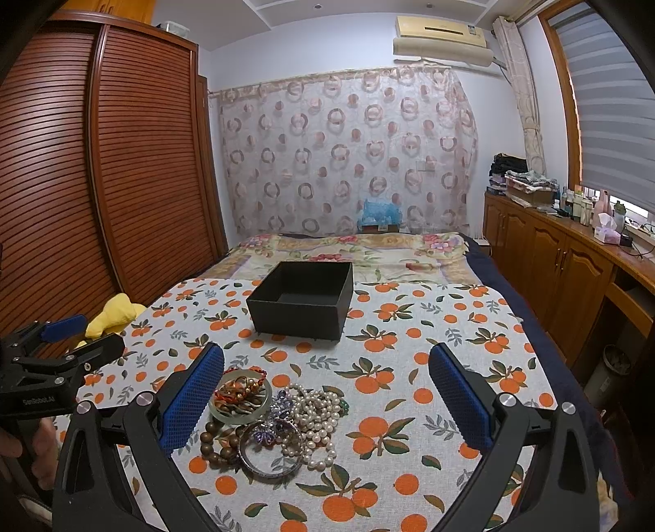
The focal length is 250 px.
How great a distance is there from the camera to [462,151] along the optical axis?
172.7 cm

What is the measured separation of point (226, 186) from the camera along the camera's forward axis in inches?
87.98

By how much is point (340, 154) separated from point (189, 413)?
2202 mm

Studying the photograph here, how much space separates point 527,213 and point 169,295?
6.245 feet

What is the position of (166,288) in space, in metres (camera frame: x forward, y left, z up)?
(1.033, 0.762, -0.060)

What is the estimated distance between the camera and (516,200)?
1.38 metres

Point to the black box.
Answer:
[303,301]

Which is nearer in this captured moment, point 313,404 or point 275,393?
point 313,404

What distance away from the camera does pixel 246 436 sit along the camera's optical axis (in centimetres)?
20.1

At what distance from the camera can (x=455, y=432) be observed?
184 millimetres

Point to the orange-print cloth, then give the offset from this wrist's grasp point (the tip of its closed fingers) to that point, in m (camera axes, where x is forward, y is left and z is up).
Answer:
[409, 360], offset (0.151, -0.100, -0.065)

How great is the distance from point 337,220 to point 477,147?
1454 millimetres

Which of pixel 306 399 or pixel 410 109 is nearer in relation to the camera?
pixel 306 399

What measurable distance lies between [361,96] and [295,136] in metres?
0.68

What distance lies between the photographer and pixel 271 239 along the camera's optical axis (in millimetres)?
1585

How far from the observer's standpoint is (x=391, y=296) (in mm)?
409

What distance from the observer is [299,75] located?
168.9 cm

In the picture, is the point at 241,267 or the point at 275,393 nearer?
the point at 275,393

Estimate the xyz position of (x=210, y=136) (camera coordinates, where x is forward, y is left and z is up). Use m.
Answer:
(1.968, 1.113, 1.336)
